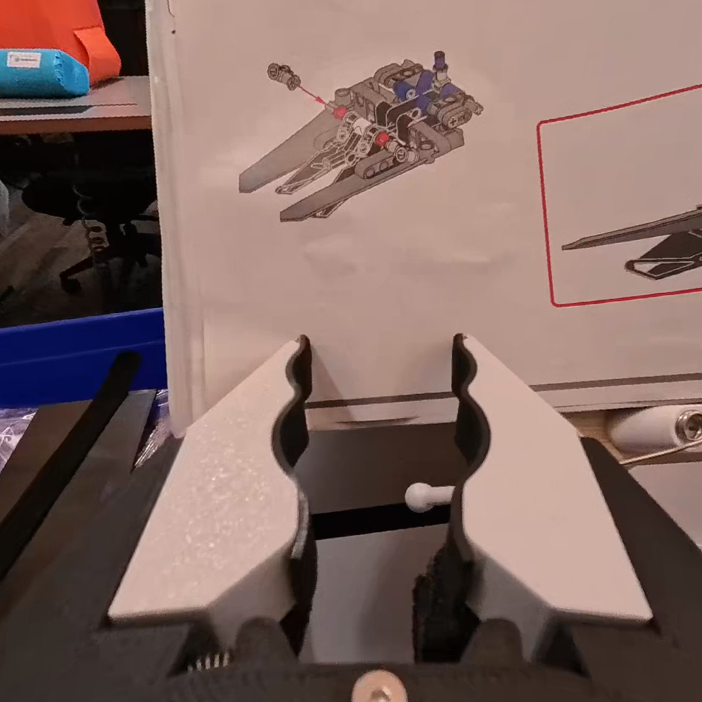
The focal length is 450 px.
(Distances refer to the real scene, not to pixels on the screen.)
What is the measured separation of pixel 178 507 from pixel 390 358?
88 mm

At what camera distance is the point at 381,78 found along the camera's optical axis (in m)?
0.161

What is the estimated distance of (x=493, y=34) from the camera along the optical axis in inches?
6.27

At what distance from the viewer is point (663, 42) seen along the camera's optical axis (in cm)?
15.2

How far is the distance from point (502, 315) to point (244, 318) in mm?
86

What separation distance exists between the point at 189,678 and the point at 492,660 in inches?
1.40

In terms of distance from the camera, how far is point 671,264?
14.3 centimetres

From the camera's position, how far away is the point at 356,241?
156 millimetres

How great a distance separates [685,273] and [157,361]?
1.106 feet

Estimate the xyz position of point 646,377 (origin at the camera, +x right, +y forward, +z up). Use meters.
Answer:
(0.097, 0.142, -0.009)

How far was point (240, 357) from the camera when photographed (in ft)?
0.503

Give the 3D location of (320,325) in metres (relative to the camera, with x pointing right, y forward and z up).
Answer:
(-0.010, 0.154, 0.008)

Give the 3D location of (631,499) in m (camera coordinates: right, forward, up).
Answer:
(0.049, 0.073, -0.026)

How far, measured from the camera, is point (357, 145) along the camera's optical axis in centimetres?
16.0

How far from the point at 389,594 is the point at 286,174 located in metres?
0.240

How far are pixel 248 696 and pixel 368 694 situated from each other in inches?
0.52

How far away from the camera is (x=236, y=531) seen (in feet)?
0.237

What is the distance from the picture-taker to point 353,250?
0.512 ft
